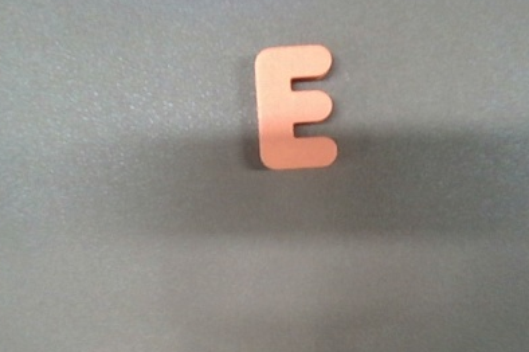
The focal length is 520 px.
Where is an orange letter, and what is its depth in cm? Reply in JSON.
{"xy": [285, 108], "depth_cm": 13.8}
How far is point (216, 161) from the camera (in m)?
0.145
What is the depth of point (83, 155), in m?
0.144
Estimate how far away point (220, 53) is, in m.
0.140
